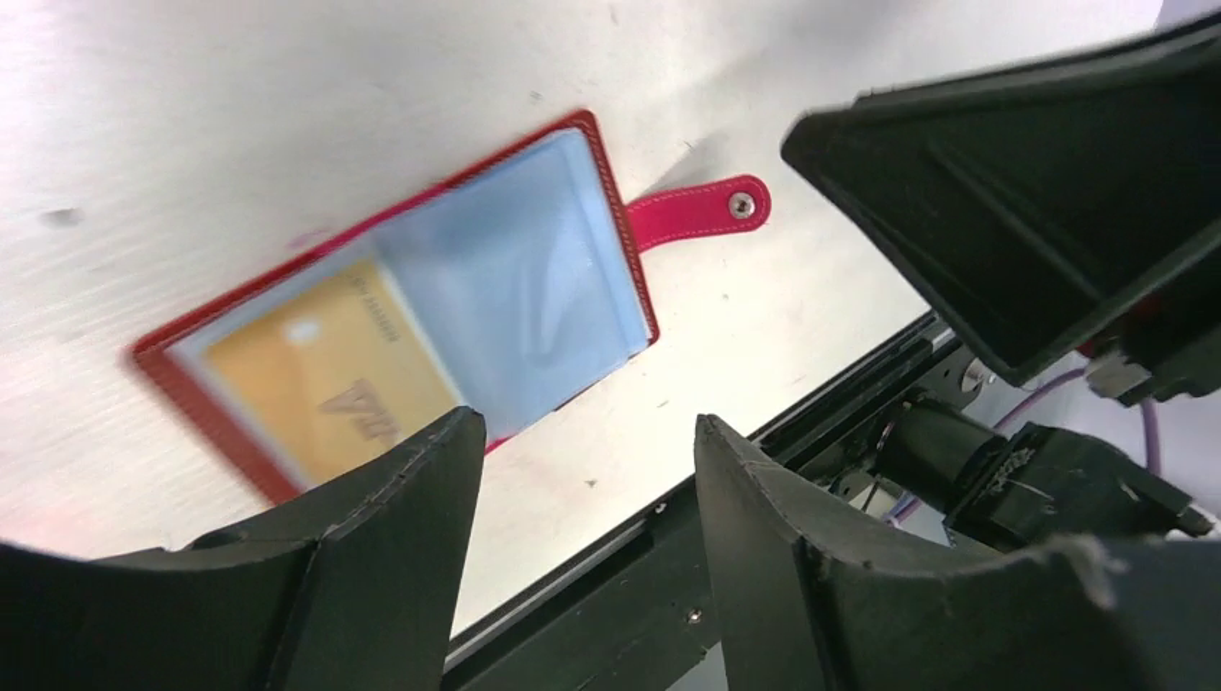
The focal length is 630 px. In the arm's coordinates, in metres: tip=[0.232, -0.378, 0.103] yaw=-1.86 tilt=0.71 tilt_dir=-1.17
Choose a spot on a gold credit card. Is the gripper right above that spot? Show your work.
Gold credit card: at (329, 370)
Going straight down, the gripper lands at: (455, 307)
Gap right in the picture: about -0.043 m
Gap up in the picture: about -0.014 m
Picture right, in the arm's axes = (cos(yaw), sin(yaw)) = (cos(-1.86), sin(-1.86)) = (-0.285, -0.958)
Picture up, in the arm's axes = (-sin(yaw), cos(yaw)) = (0.958, -0.285)
Move = gap right * picture right + gap up * picture up = -0.043 * (-0.285, -0.958) + (-0.014) * (0.958, -0.285) = (-0.001, 0.045) m
Target = tip + move = (0.232, -0.378) + (-0.001, 0.045) = (0.231, -0.333) m
Distance to move = sqrt((-0.001)^2 + 0.045^2) = 0.045 m
Lined up (within 0.02 m)? 0.045 >= 0.02, so no
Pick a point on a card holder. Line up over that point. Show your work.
Card holder: at (468, 303)
Going straight down, the gripper lands at: (455, 307)
Gap right in the picture: about 0.005 m
Gap up in the picture: about 0.000 m
Picture right, in the arm's axes = (cos(yaw), sin(yaw)) = (cos(-1.86), sin(-1.86)) = (-0.285, -0.958)
Picture up, in the arm's axes = (-sin(yaw), cos(yaw)) = (0.958, -0.285)
Move = gap right * picture right + gap up * picture up = 0.005 * (-0.285, -0.958) + 0.000 * (0.958, -0.285) = (-0.001, -0.005) m
Target = tip + move = (0.232, -0.378) + (-0.001, -0.005) = (0.231, -0.383) m
Distance to move = sqrt((-0.001)^2 + (-0.005)^2) = 0.005 m
Lined up before the move (within 0.02 m)? 0.005 < 0.02, so yes
